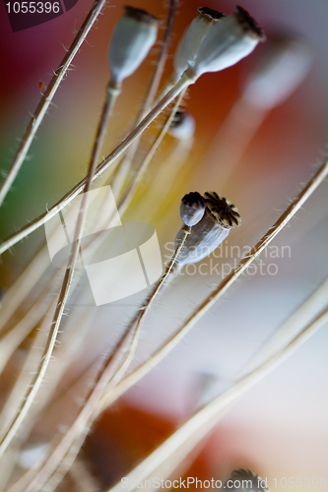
camera-to-poppy pod at (x=131, y=42) distance (millimeters) = 87
the poppy pod at (x=131, y=42) real width (millimeters) = 8
the poppy pod at (x=131, y=42) measured length (millimeters) = 17
